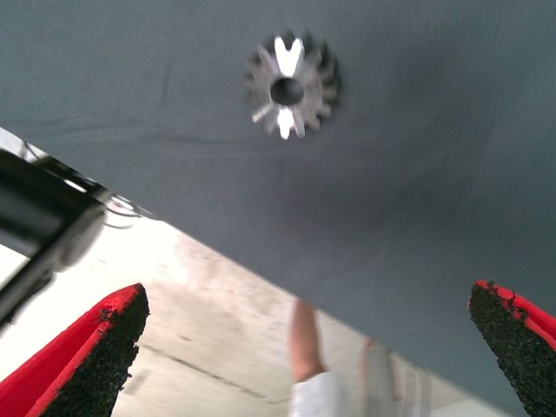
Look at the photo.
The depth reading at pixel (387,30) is one hundred forty-five millimetres.
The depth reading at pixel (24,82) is one hundred ninety-two millimetres.
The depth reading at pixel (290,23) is one hundred fifty millimetres.
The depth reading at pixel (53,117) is two hundred three millimetres.
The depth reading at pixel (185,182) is two hundred seventeen millimetres.
